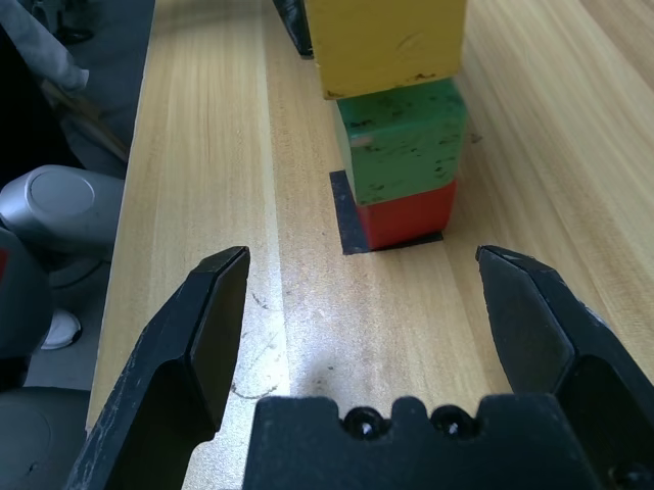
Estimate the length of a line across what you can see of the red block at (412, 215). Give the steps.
Real size: about 4.2 cm
Edge pixels: (363, 229), (451, 205)
Size in the image = sqrt((451 - 363)^2 + (229 - 205)^2) = 91 px
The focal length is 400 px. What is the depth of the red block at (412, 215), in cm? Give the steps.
Distance from the camera = focal length * real size / size in the image = 400 * 4.2 / 91 = 18.5 cm
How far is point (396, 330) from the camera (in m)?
0.178
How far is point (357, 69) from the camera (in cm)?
12.0
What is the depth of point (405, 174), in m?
0.154
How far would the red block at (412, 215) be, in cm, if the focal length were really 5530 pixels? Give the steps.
Distance from the camera = focal length * real size / size in the image = 5530 * 4.2 / 91 = 255.2 cm
